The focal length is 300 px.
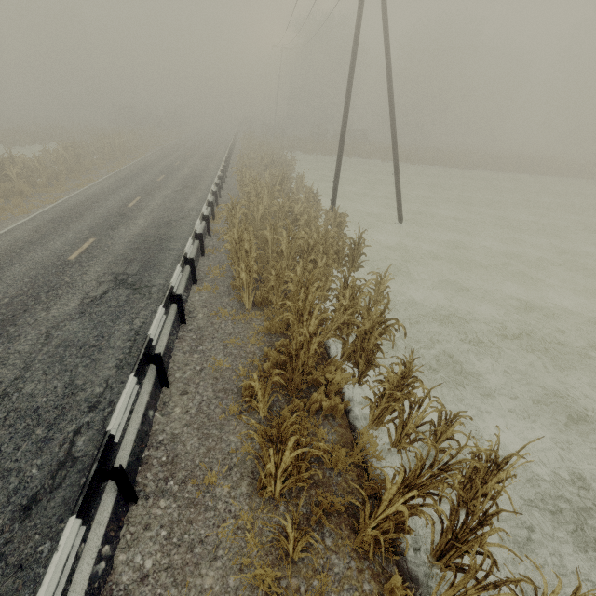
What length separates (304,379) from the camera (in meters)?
5.62

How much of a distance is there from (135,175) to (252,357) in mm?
19385

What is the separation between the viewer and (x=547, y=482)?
5.25 metres

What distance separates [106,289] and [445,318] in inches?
396

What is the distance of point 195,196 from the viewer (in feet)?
54.7

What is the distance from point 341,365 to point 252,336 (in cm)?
226

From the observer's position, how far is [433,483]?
3887 mm

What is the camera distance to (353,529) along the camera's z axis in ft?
13.3

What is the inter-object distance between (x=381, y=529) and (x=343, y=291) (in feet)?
16.2

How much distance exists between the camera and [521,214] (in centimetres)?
2028

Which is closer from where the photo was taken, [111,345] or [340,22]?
[111,345]

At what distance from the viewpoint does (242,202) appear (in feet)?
36.2

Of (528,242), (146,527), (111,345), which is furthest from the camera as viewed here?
(528,242)

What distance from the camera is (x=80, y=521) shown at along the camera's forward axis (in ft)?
10.6

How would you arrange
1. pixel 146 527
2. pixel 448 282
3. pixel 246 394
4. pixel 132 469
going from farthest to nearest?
1. pixel 448 282
2. pixel 246 394
3. pixel 132 469
4. pixel 146 527

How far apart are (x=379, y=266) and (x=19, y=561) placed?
11.8 metres

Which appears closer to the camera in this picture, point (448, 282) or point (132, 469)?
point (132, 469)

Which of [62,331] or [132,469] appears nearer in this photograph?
[132,469]
